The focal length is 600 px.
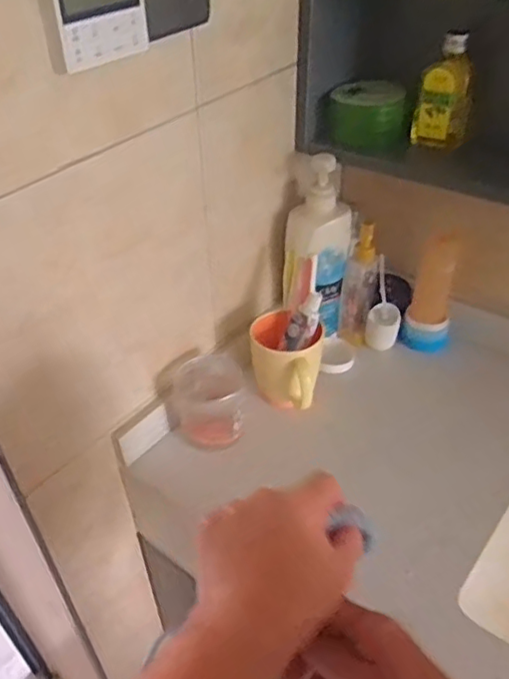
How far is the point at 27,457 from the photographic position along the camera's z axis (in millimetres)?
575

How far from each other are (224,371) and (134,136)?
30.4cm

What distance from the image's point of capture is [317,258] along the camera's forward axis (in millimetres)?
750

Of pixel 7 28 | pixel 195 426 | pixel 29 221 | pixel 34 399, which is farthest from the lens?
pixel 195 426

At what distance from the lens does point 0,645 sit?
4.225 feet

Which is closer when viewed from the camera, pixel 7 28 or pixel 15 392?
pixel 7 28

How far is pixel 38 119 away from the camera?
1.538 feet

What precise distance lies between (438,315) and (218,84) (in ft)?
1.404

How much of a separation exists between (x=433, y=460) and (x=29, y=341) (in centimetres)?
52.1

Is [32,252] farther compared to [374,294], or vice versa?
[374,294]

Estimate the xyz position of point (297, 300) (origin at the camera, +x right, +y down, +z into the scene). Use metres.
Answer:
(0.052, -0.047, 0.752)

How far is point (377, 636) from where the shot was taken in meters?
0.366

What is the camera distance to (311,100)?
735mm

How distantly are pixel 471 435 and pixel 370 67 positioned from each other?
46.4 centimetres

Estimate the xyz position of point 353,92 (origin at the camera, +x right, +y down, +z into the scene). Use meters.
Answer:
(0.111, -0.279, 0.717)

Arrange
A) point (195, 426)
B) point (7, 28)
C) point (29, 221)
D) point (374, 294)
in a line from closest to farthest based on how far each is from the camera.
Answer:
point (7, 28)
point (29, 221)
point (195, 426)
point (374, 294)

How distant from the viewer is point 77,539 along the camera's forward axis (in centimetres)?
73.2

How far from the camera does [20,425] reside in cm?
55.9

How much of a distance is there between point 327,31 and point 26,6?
1.182 feet

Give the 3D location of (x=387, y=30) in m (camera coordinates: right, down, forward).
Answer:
(0.138, -0.324, 0.673)

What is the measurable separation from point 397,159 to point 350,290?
17.2 cm

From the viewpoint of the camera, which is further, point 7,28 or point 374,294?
point 374,294

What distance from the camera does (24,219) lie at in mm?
493
